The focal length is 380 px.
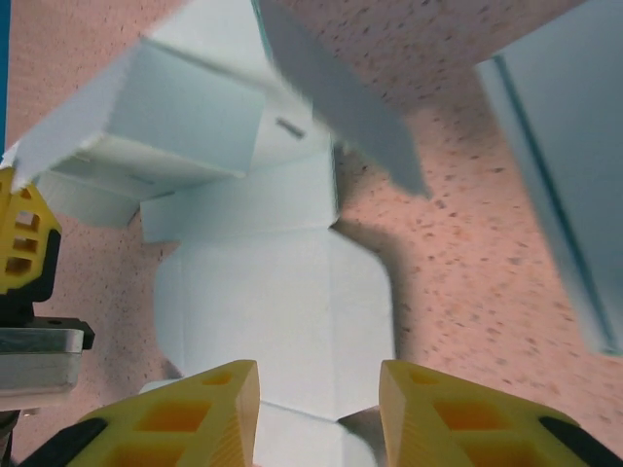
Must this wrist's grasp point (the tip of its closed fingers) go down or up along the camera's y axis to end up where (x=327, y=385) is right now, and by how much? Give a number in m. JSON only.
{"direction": "down", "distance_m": 0.047}

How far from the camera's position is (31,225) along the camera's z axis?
0.645 feet

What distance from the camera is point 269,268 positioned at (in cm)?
23.7

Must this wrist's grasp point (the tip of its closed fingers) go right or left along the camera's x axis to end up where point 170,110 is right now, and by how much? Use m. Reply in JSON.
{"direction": "left", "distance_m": 0.047}

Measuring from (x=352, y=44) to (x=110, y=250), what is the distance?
282mm

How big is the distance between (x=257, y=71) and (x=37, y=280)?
0.16 meters

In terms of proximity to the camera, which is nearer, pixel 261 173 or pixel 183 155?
pixel 183 155

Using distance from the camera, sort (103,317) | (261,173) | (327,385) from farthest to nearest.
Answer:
(103,317), (261,173), (327,385)

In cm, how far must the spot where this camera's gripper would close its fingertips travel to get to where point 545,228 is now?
8.4

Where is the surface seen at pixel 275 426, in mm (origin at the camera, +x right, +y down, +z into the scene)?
(-22, 115, 230)

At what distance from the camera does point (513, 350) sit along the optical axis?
0.16 m

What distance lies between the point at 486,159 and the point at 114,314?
0.33 metres

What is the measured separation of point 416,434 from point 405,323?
126 mm

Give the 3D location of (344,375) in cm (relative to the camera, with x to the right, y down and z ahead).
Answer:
(1.7, 7.4, 20.3)

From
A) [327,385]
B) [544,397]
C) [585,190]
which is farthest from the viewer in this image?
[327,385]

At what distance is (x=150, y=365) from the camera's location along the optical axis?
31.1 cm

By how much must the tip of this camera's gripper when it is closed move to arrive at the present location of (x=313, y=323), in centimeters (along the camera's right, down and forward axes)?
(-0.1, 1.4, 12.3)

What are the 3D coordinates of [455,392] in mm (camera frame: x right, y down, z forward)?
(27, 29, 72)

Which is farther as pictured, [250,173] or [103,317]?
[103,317]

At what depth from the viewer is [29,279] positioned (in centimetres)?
19.0

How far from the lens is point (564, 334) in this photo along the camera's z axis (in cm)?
14.8

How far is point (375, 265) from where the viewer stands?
19.5 centimetres

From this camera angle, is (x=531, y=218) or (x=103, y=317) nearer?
(x=531, y=218)

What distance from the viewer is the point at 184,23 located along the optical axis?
0.380 ft

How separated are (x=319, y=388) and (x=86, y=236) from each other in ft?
0.98

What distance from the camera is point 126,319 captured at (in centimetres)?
33.4

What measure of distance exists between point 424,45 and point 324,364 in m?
0.17
